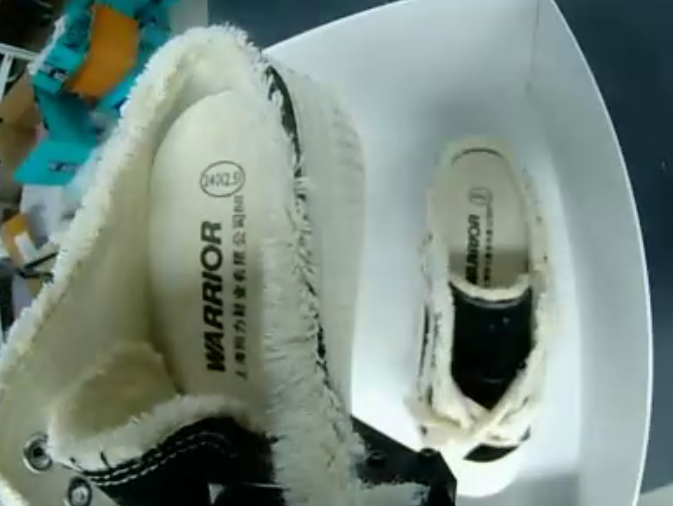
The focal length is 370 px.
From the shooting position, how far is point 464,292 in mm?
203

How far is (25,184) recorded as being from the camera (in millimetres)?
1145

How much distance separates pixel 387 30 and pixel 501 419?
0.235 meters

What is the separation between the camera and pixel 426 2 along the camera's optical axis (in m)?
0.157

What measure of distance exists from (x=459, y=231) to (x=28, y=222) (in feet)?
6.066

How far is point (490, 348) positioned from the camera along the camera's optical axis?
20.1 cm

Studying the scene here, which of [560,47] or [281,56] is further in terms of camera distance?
[281,56]

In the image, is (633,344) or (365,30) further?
(365,30)

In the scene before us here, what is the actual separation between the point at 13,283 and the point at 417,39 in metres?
1.887

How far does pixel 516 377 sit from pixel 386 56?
0.209 metres

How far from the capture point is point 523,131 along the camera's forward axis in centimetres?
25.9

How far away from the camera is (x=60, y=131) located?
3.732ft

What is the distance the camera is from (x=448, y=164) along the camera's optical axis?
249 millimetres

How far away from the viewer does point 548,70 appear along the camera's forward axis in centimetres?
18.5

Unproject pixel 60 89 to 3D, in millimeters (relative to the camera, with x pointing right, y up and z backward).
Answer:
(-1164, 736, -1134)

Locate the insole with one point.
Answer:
(206,269)

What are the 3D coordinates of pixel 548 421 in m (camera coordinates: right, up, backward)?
(0.174, -0.132, -0.241)

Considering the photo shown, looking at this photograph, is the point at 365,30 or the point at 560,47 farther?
the point at 365,30
